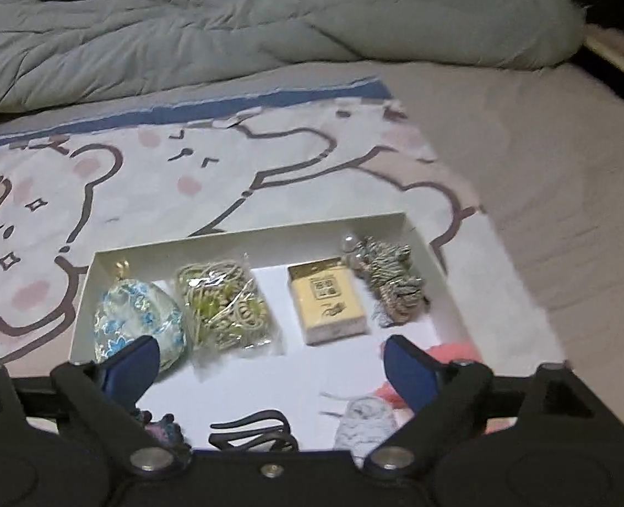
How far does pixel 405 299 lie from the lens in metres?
0.355

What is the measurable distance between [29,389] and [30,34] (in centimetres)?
93.5

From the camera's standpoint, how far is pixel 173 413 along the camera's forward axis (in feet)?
0.990

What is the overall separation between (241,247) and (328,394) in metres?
0.163

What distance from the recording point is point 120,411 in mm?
67

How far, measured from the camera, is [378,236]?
1.358ft

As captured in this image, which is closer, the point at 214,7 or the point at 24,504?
the point at 24,504

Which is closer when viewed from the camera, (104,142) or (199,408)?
(199,408)

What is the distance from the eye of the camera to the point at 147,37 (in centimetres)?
68.3

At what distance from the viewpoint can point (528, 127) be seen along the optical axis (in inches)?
25.63

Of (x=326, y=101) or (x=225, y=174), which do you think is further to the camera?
(x=326, y=101)

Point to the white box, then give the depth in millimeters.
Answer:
(321,375), 332 millimeters

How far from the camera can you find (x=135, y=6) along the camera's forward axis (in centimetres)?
77.1

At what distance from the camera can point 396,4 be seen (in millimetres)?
790

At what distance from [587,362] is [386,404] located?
0.252m

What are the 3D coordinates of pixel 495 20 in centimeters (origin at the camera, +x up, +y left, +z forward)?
(55.1, -45.6, 79.9)

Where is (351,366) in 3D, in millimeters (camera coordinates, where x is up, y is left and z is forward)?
(-96, -34, 338)

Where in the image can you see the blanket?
[19,199]

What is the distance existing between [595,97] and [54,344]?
1122 mm
